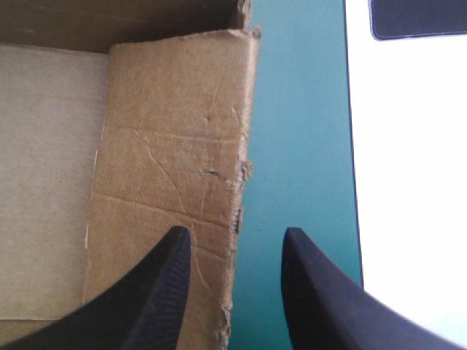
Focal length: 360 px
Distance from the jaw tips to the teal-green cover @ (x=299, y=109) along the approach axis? 0.14 m
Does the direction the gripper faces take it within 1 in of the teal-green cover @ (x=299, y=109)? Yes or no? no
